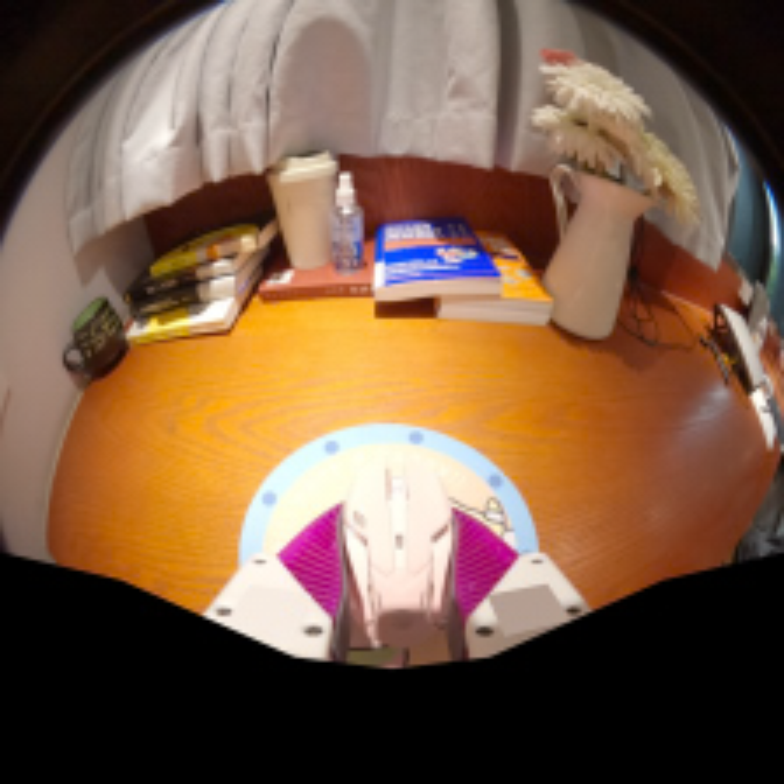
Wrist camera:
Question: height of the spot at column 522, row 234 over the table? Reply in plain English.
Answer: Its height is 0.046 m.

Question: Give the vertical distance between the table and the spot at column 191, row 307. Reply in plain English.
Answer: Its height is 0.028 m.

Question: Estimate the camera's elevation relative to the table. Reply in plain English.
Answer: The camera is at 0.219 m.

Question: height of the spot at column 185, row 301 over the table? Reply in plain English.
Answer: Its height is 0.037 m.

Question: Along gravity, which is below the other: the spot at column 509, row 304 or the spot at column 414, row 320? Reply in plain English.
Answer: It's the spot at column 414, row 320.

